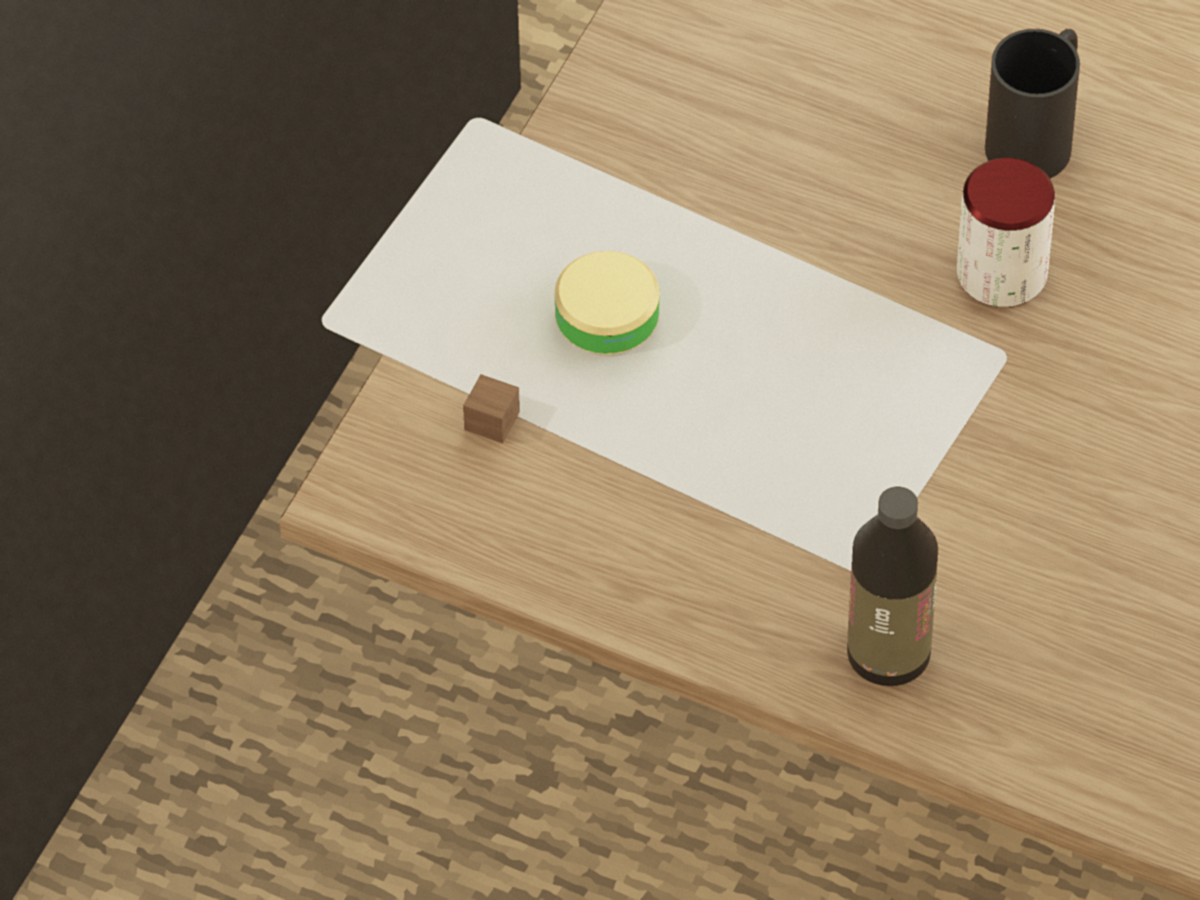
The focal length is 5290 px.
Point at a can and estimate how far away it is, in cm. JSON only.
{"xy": [1005, 232], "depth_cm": 421.5}
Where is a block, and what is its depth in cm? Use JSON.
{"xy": [491, 408], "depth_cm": 420.5}
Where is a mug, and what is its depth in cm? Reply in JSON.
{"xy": [1033, 98], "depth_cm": 428.5}
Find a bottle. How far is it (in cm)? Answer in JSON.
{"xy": [892, 592], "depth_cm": 398.5}
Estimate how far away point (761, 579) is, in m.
4.15
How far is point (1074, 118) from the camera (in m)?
4.35
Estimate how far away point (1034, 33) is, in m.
4.33
